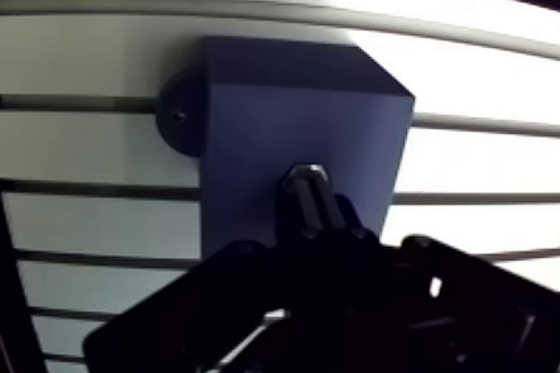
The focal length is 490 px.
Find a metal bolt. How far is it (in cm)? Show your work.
Location: (307, 187)
Edges: (277, 208), (332, 192)
Span in the image = √((332 - 277)² + (208 - 192)²) = 57 px
Physical span ≈ 2.0 cm
Depth = focal length × physical span / span in the image = 490 × 2.0 / 57 = 17.2 cm
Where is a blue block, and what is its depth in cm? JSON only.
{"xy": [298, 119], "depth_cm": 16.7}
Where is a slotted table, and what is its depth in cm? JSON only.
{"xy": [96, 48], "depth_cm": 22.2}
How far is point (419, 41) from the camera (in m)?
0.228
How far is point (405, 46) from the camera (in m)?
0.229
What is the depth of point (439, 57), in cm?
23.2
